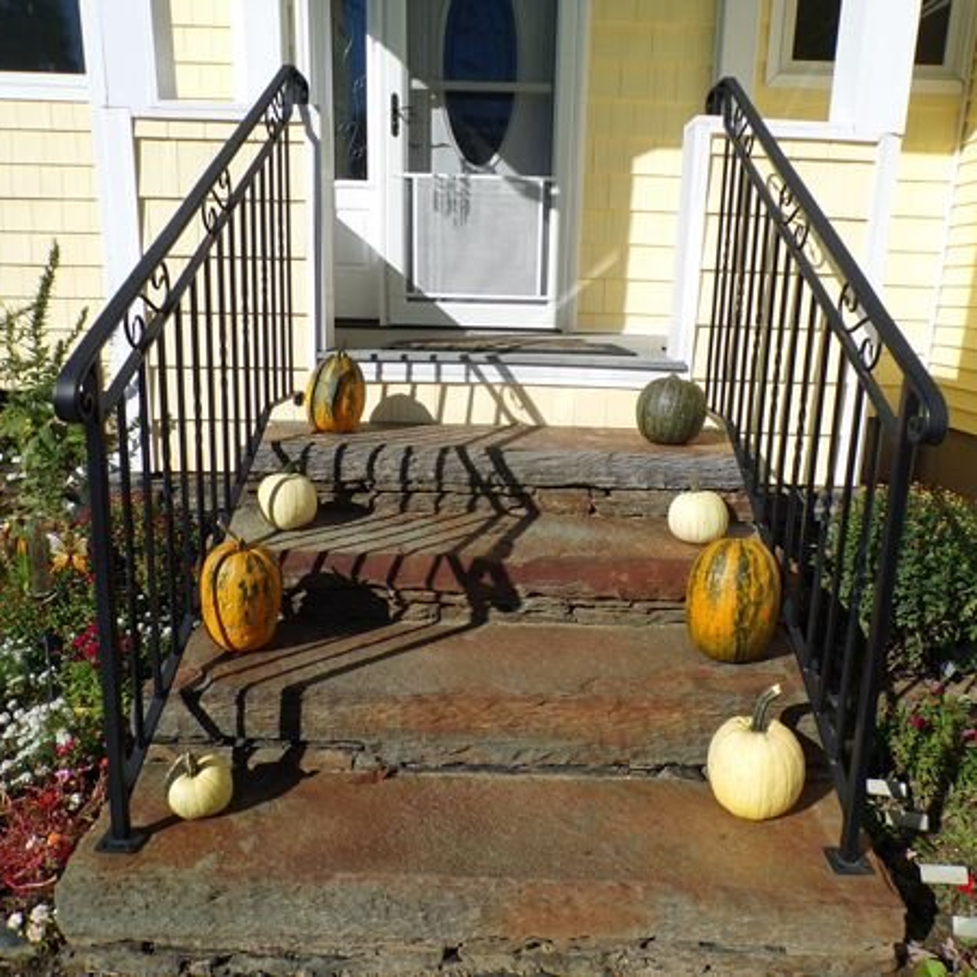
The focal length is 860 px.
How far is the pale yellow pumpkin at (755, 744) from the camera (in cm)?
192.4
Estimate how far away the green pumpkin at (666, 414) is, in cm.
306.1
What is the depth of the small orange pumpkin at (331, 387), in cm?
304.9
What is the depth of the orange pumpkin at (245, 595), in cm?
216.2
